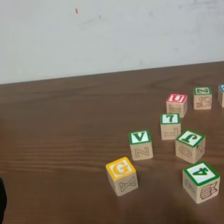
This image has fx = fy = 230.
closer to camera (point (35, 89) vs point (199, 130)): point (199, 130)
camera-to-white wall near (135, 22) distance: 0.55 m
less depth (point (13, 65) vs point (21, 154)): point (21, 154)
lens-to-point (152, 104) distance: 0.46 m
